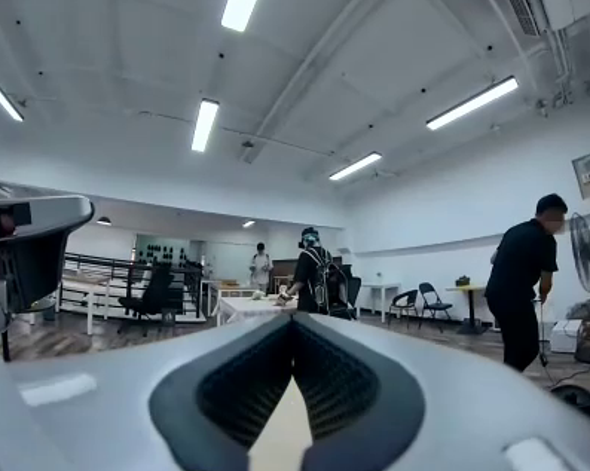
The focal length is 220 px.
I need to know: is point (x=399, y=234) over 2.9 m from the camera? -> Yes
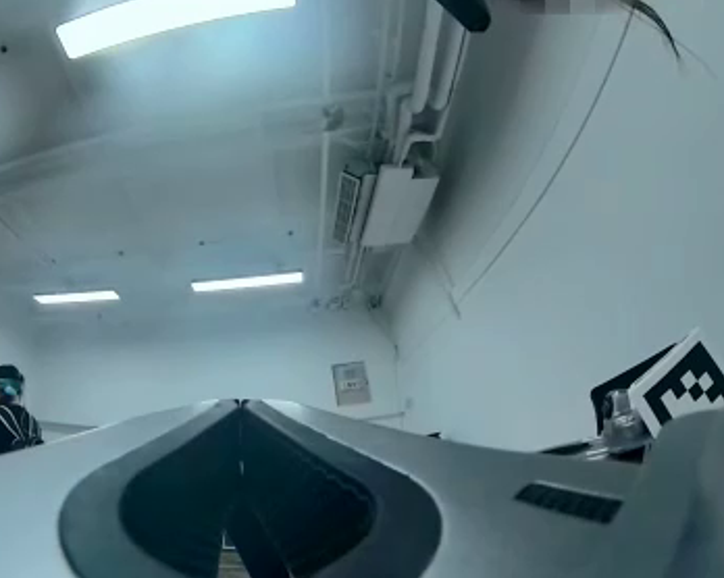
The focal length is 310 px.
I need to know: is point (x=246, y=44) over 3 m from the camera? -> No
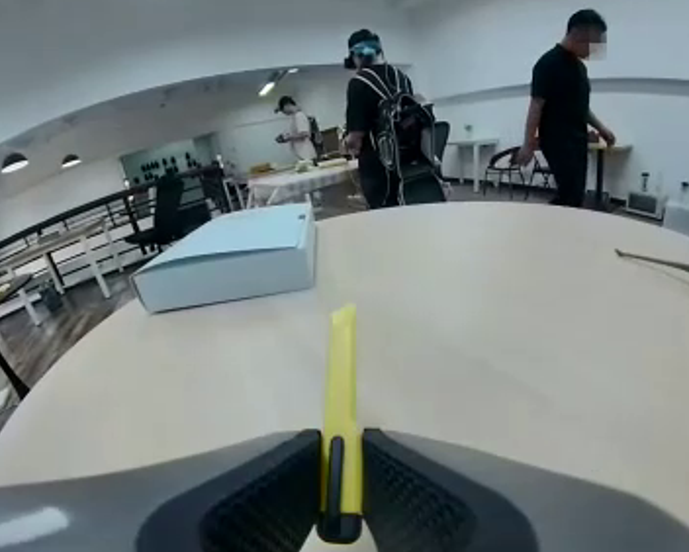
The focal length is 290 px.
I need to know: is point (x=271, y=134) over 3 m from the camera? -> Yes
